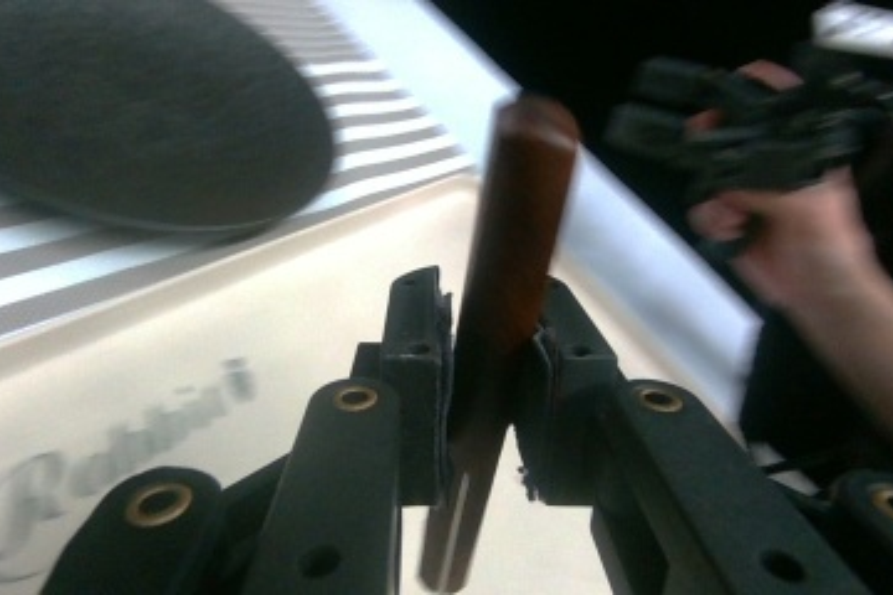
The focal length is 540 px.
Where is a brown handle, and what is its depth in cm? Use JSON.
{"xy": [534, 140], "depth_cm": 7.3}
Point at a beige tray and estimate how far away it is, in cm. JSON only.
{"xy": [105, 397], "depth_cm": 18.8}
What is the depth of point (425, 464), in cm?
8.2
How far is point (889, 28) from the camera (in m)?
0.291
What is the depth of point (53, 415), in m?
0.177
